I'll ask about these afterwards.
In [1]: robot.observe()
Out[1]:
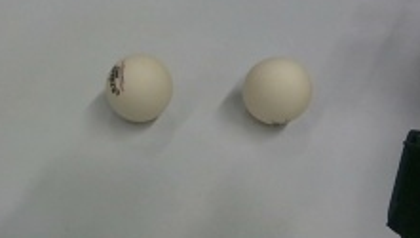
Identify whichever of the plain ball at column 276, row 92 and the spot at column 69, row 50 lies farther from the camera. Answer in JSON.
{"result": "spot at column 69, row 50"}
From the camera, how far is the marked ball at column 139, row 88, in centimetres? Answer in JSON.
{"result_cm": 22.8}
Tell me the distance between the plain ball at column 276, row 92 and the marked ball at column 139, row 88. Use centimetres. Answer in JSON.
{"result_cm": 7.6}
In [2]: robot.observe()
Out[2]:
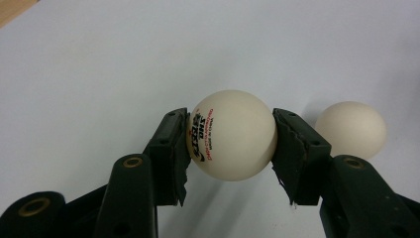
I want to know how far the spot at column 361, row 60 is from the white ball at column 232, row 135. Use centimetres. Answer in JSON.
{"result_cm": 18.1}
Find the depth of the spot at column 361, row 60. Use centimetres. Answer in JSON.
{"result_cm": 18.6}
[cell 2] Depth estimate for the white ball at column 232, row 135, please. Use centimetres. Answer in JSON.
{"result_cm": 6.7}
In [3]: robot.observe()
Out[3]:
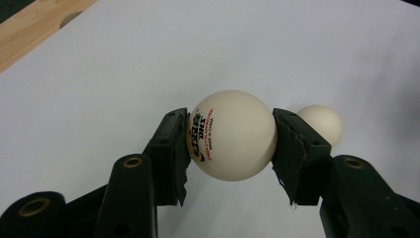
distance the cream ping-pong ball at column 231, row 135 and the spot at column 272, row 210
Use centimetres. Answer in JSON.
{"result_cm": 13.1}
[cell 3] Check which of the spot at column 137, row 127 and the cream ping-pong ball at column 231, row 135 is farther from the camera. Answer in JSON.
{"result": "spot at column 137, row 127"}
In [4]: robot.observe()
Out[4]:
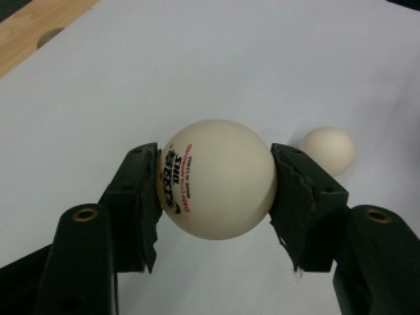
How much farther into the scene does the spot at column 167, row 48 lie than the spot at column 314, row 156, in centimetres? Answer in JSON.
{"result_cm": 8.0}
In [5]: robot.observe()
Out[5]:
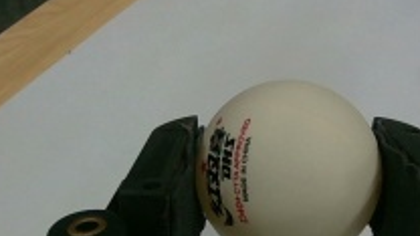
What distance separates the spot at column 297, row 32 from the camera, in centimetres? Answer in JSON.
{"result_cm": 36.9}
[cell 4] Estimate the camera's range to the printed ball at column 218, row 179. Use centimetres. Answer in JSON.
{"result_cm": 7.1}
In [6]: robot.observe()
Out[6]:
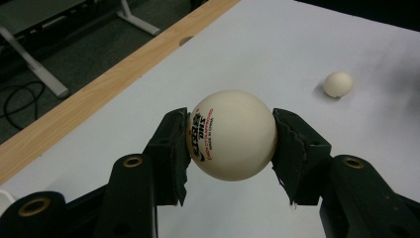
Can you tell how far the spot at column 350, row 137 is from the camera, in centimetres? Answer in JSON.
{"result_cm": 30.1}
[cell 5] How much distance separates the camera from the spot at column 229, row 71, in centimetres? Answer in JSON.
{"result_cm": 35.3}
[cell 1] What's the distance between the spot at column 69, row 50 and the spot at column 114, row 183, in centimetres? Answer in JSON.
{"result_cm": 11.4}
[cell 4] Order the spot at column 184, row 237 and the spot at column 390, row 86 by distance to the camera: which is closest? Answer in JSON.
{"result": "spot at column 184, row 237"}
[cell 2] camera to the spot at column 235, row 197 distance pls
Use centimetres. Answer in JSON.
{"result_cm": 14.3}
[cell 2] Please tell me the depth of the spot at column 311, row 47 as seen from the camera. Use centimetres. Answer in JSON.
{"result_cm": 19.2}
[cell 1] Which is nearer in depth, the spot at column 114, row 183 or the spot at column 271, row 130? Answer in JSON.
{"result": "spot at column 114, row 183"}
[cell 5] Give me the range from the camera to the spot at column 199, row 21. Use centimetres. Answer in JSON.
{"result_cm": 39.1}
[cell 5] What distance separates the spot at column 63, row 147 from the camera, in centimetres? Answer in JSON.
{"result_cm": 32.7}
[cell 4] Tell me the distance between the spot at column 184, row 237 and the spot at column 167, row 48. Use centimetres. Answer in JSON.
{"result_cm": 19.6}
